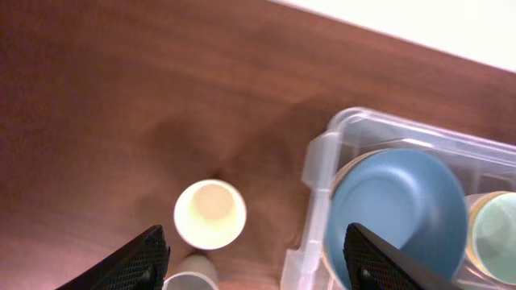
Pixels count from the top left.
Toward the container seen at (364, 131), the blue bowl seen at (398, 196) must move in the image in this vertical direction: up.
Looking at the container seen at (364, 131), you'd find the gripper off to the left in this shot.
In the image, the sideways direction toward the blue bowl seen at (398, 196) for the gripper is right.
